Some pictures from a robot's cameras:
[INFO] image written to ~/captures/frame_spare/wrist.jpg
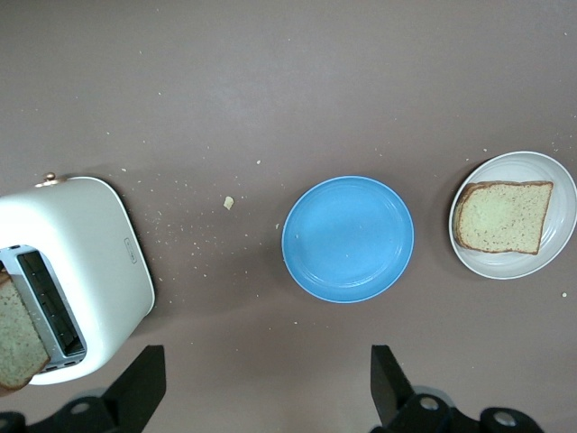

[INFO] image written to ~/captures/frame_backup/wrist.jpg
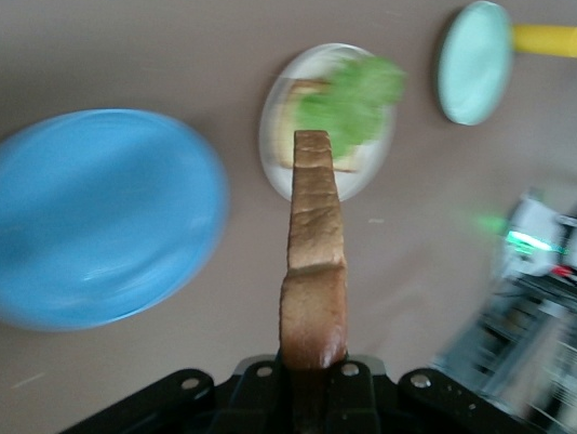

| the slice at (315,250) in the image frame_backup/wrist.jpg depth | 14 cm |
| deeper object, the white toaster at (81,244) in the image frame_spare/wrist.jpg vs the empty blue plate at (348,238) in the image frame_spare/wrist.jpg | The empty blue plate |
